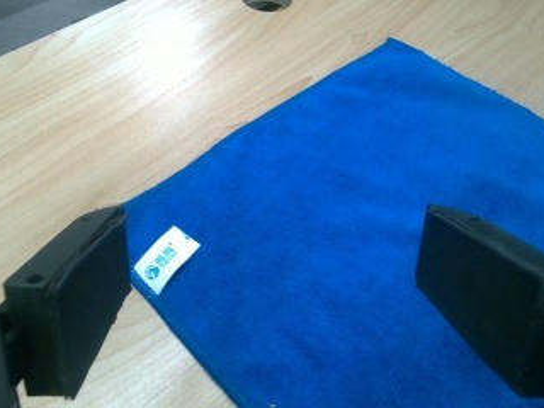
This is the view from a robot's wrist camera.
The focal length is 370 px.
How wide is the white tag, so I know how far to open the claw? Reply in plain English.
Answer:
The real-world width of the white tag is close to 0.019 meters.
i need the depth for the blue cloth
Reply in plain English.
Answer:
The blue cloth appears at a camera distance of 0.191 meters.
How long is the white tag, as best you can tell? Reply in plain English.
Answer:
The longest visible dimension of the white tag is 0.035 meters.
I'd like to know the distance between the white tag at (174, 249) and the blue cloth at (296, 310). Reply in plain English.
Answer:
Measured point to point, the white tag at (174, 249) and the blue cloth at (296, 310) are 0.074 meters apart.
